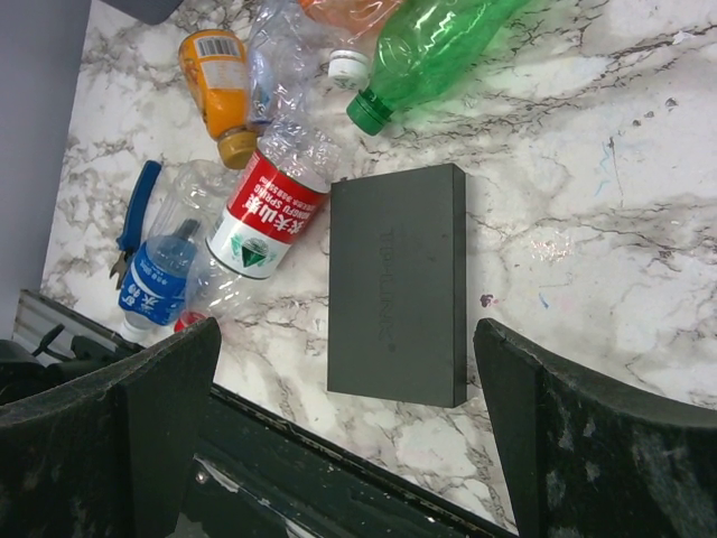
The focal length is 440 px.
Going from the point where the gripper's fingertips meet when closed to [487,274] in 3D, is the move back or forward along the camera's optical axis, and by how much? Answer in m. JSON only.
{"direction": "forward", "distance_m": 0.146}

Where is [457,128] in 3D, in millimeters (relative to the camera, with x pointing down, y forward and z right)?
(-103, 314, 69)

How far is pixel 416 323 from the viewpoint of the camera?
29.3cm

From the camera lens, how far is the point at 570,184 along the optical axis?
0.891ft

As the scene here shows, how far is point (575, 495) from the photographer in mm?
78

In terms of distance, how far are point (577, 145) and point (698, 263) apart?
96mm

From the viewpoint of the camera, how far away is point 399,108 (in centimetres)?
31.7

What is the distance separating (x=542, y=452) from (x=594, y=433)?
2.4cm

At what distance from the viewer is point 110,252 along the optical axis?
1.803 ft

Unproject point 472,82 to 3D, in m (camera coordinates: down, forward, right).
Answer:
(-0.135, 0.311, 0.078)

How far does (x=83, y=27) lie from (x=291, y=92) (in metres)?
0.52

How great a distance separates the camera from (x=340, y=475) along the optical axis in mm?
345

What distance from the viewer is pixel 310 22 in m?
0.37

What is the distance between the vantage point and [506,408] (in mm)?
115

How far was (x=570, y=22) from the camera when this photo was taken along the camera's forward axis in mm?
278

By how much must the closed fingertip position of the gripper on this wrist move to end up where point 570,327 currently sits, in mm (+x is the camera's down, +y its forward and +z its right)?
(14, 116, 133)

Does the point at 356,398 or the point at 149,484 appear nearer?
the point at 149,484

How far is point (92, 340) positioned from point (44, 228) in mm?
251

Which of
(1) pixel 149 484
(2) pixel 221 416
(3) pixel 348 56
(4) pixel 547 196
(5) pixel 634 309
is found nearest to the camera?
(1) pixel 149 484

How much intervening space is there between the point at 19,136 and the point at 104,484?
743 mm

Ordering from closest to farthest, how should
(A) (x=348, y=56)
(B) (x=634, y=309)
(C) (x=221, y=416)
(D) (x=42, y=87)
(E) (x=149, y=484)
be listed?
(E) (x=149, y=484) < (B) (x=634, y=309) < (A) (x=348, y=56) < (C) (x=221, y=416) < (D) (x=42, y=87)

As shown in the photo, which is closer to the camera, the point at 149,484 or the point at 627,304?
the point at 149,484

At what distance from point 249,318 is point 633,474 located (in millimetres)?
379

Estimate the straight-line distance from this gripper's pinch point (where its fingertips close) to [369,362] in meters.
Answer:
0.17

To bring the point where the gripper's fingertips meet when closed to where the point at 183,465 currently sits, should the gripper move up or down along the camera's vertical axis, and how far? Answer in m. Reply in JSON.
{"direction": "down", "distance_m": 0.034}

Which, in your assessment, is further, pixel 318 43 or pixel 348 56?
pixel 318 43

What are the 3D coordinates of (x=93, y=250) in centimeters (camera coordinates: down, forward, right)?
(-2.9, 57.4, -35.4)
